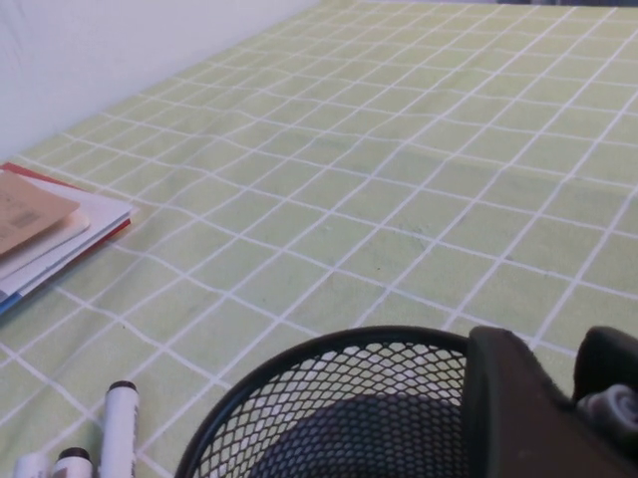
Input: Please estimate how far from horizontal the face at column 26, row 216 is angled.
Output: 4 deg.
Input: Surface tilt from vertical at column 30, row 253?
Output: 57 deg.
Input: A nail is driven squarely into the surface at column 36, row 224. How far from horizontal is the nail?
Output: 85 deg.
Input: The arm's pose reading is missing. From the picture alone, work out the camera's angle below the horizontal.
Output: 34 deg.
